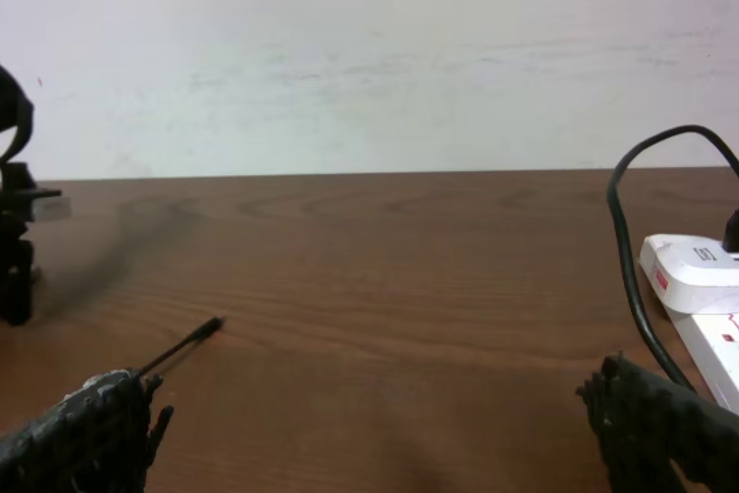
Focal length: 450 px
Prompt: left or right of the jaws: the white adapter at pixel [717, 288]
Format: JSON
Response: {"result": "right"}

Prompt: How far must you still advance to be level with the white adapter at pixel [717, 288] in millimeters? Format: JSON
Response: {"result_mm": 182}

